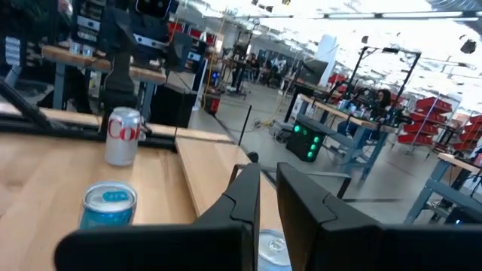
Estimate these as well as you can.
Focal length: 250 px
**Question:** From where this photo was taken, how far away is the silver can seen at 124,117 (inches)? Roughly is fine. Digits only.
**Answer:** 20

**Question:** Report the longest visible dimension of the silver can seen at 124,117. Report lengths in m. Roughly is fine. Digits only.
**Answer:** 0.13

